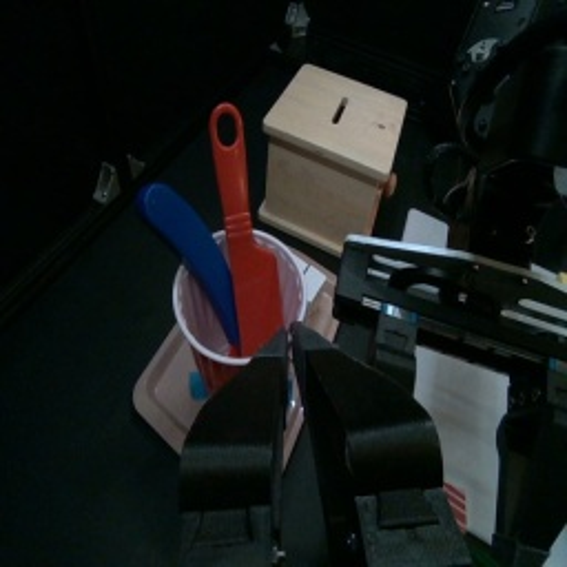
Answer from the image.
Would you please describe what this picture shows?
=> A black gripper points towards a cup holding a red utensil and a blue utensil on a pinkish tray, with a slotted wooden box behind it and dark equipment to the right.
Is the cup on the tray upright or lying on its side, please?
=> Upright
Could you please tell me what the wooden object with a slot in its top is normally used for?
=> Dropping coins or tokens into
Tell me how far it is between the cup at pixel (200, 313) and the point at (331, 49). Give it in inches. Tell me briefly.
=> My estimate is 28.3 inches.
